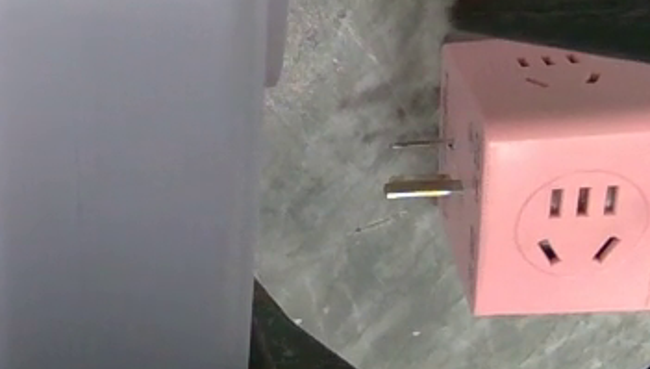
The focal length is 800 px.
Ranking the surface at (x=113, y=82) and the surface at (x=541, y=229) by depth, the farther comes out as the surface at (x=541, y=229).
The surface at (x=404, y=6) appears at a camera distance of 9.5 inches.
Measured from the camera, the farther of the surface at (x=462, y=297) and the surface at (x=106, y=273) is the surface at (x=462, y=297).
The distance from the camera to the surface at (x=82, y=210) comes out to 3.0 inches.
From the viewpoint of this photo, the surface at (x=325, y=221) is 10.7 inches away.
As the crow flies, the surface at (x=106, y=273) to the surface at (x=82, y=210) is 0.3 inches.
